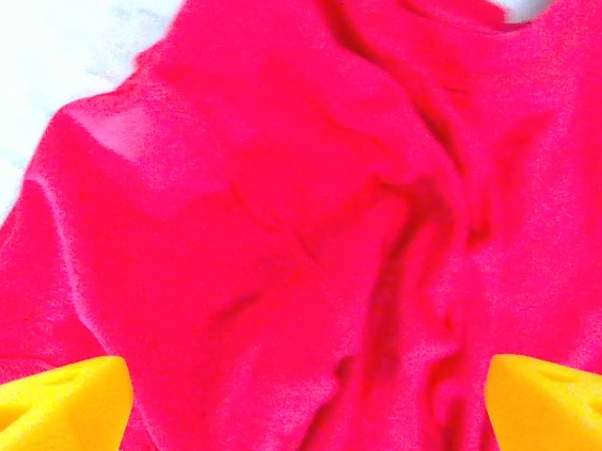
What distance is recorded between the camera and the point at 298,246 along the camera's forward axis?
209 millimetres

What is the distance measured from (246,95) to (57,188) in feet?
0.305

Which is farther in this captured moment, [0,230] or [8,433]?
[0,230]

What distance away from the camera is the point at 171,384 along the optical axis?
191 mm

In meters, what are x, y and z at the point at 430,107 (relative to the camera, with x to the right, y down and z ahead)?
(0.065, -0.060, 0.209)

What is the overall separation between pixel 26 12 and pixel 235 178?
0.374 feet

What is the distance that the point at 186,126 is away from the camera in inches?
7.43

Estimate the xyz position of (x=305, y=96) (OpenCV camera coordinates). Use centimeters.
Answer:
(0.2, -6.3, 20.3)

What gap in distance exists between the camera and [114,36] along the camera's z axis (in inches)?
7.36

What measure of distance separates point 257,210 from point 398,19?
0.117 metres

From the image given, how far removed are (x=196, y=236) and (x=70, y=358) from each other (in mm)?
80

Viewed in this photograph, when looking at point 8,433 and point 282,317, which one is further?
point 282,317

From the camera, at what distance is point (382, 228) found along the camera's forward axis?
0.213 meters

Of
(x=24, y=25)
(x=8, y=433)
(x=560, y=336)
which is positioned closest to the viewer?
(x=8, y=433)

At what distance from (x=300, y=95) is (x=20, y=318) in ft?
0.540

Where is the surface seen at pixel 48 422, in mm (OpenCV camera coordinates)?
(-40, 31, 67)

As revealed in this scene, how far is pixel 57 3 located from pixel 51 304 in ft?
0.438

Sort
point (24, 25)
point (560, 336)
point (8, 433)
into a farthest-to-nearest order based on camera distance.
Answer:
point (560, 336) → point (24, 25) → point (8, 433)

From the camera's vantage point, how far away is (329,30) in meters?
0.199

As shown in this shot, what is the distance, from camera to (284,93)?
202 millimetres

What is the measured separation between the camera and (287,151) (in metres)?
0.206

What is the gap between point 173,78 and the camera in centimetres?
18.8
